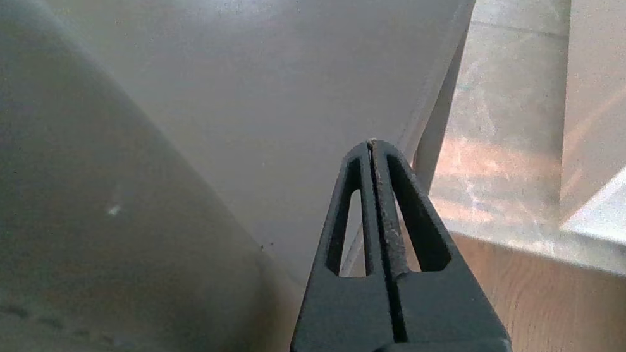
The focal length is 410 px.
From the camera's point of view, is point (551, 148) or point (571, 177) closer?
point (571, 177)

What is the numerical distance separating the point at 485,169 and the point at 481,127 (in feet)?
0.350

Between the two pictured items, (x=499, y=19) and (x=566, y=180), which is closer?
(x=566, y=180)

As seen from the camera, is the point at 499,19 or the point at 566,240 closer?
the point at 566,240

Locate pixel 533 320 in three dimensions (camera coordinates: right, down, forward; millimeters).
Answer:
(379, 248, 676)

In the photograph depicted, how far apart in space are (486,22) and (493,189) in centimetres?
48.7

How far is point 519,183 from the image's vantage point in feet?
2.608

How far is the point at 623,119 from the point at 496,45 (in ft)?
1.694

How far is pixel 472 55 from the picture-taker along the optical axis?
96.7 cm

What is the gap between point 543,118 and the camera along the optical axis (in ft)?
2.813

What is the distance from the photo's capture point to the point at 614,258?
701 mm

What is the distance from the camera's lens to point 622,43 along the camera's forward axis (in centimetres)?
57.6

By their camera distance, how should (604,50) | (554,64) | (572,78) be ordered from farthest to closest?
(554,64)
(572,78)
(604,50)

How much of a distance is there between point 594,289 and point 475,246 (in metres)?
0.213

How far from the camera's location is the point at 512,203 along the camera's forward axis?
2.555 ft

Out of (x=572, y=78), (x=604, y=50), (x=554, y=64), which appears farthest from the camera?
(x=554, y=64)

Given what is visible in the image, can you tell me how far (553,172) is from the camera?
796 mm

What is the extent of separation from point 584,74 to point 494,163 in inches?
9.18

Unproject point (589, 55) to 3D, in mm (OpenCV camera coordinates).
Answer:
(515, -225, 711)

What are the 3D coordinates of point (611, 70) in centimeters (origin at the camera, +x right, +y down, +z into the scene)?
(46.3, -16.4, 59.0)

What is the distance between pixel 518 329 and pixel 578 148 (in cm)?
32.6

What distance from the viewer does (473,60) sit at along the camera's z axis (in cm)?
95.8

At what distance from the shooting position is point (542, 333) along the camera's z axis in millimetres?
664
